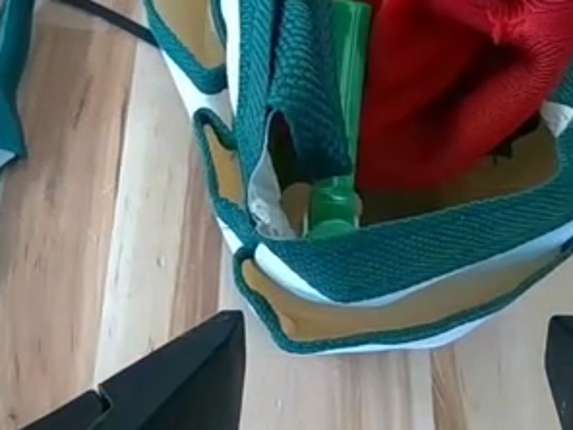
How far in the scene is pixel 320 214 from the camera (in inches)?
5.57

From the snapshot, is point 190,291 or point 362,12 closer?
point 362,12

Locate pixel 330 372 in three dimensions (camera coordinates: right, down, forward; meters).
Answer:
(0.018, 0.064, 0.251)

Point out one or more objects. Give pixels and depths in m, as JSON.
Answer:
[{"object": "green-and-tan round fabric bag", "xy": [374, 307], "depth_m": 0.147}]

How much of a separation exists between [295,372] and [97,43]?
0.572ft

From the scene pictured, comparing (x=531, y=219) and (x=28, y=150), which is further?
(x=28, y=150)

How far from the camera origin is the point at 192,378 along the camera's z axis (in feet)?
0.263

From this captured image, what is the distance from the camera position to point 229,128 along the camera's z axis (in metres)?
0.177

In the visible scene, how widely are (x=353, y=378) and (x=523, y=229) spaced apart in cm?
13.2

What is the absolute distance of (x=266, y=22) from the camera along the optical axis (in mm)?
132

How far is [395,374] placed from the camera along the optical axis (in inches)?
9.99

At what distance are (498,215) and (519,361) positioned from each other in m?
0.153

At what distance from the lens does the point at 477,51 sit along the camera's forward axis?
161 millimetres

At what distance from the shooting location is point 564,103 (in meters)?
0.152

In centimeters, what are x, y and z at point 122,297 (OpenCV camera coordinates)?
(-6.4, 3.3, 25.3)

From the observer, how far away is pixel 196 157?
11.09 inches

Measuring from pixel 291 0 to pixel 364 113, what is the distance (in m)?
0.053
